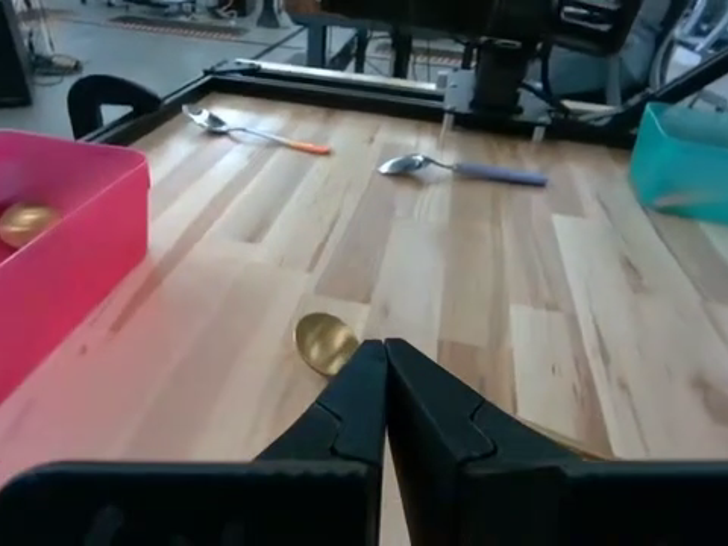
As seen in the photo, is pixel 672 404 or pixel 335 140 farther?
pixel 335 140

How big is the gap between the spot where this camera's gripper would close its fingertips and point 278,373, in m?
0.161

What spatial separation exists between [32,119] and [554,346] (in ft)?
10.726

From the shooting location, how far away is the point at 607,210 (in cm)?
45.6

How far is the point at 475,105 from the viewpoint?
23.66 inches

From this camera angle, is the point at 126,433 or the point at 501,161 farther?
the point at 501,161

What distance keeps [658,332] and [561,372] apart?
0.087m

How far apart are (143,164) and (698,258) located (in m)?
0.417

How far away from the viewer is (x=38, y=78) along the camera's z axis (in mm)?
3294

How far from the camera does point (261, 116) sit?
579 millimetres

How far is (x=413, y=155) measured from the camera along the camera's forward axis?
0.482 metres

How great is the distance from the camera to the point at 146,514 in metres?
0.034

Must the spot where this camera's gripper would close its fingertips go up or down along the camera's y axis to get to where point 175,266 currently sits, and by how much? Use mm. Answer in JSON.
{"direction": "up", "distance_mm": 25}

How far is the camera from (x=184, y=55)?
12.180 ft

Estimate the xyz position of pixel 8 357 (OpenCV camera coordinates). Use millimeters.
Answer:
(-169, 40, 223)

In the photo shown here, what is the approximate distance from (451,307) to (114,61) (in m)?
3.950

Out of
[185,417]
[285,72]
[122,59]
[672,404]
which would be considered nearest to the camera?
[185,417]

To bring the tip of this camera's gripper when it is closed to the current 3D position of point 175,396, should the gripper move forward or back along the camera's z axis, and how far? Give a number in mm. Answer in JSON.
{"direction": "forward", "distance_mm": 130}

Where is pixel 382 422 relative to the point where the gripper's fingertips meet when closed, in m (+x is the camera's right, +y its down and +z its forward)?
(-0.003, 0.001, -0.042)

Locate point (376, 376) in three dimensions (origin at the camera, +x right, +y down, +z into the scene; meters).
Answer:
(0.002, 0.018, 0.083)

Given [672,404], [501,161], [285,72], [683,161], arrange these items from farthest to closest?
1. [285,72]
2. [501,161]
3. [683,161]
4. [672,404]

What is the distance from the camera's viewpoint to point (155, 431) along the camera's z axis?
222 mm

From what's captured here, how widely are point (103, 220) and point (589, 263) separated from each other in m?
0.336

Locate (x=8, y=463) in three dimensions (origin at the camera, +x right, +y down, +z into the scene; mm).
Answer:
(-153, 82, 201)

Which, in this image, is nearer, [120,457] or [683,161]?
[120,457]

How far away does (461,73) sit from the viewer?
0.684 meters

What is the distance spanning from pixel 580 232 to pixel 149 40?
4546 millimetres
